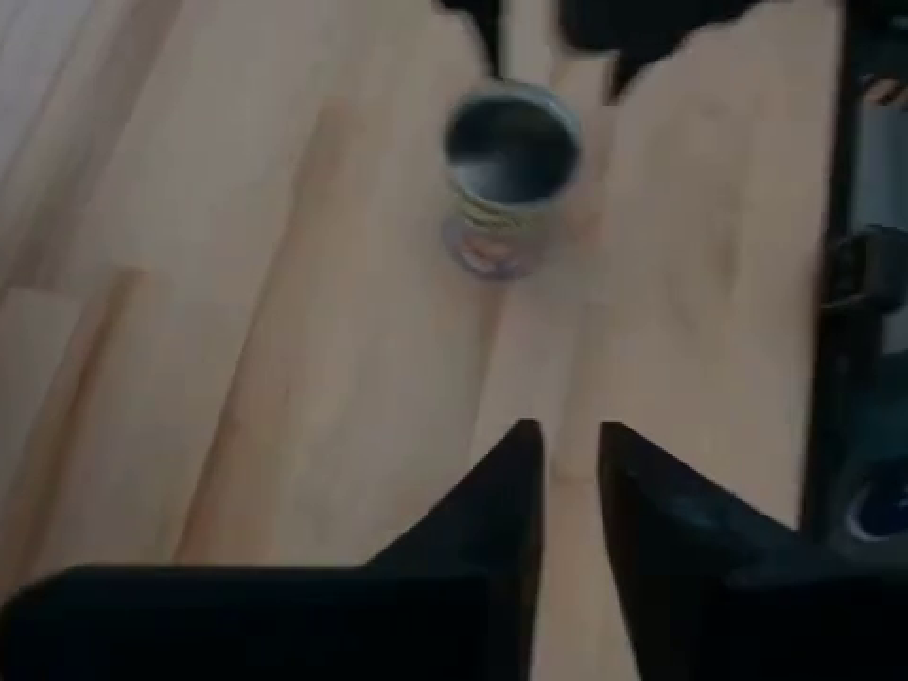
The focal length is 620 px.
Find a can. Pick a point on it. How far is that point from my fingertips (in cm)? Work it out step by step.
Where the fingertips would meet: pixel (579, 452), depth ~ 11.0 cm
Can: pixel (511, 139), depth ~ 30.3 cm
Forward = object depth - fingertip depth = 30.3 - 11.0 = 19.3 cm
Right of the fingertips ~ -1.5 cm
Down from the fingertips ~ -12.1 cm
Distance = sqrt(forward**2 + right**2 + down**2) = sqrt(19.3**2 + (-1.5)**2 + (-12.1)**2) = 22.8 cm
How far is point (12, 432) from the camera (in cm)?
32.4
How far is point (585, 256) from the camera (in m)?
0.393
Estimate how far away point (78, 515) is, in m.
0.319
